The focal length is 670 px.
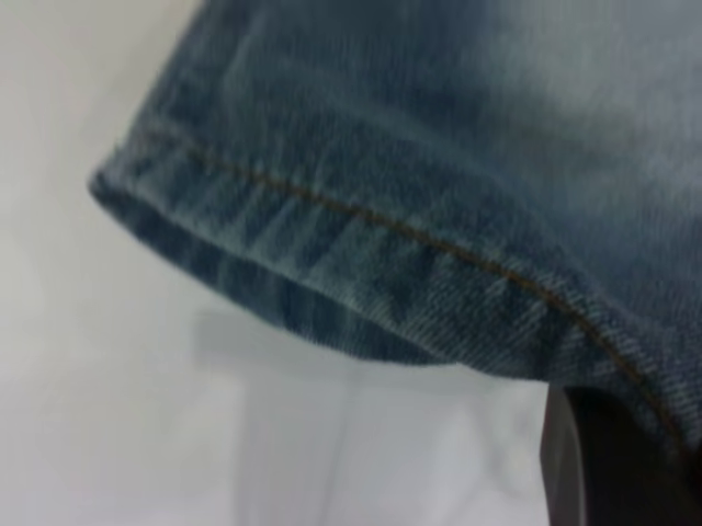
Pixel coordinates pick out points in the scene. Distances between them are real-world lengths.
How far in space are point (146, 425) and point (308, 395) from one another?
6.6 cm

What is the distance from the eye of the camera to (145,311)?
259 millimetres

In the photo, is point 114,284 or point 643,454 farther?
point 114,284

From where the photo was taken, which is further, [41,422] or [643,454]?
[41,422]

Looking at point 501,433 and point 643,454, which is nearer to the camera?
point 643,454

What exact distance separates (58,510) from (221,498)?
6.2cm

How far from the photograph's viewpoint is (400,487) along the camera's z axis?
0.275 meters

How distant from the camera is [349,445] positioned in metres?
0.270

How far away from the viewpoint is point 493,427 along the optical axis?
27.2 centimetres

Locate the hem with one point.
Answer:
(362, 252)

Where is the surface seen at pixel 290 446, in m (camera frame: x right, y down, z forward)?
(-0.027, 0.071, 0.270)

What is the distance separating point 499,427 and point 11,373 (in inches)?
7.44

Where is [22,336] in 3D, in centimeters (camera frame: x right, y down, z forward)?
(-12.4, 2.5, 25.1)

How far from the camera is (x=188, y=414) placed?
27.1cm

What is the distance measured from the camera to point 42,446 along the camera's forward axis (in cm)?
25.9

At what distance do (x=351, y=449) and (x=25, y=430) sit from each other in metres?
0.125

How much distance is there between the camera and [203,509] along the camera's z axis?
0.905ft

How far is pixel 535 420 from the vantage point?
0.894ft
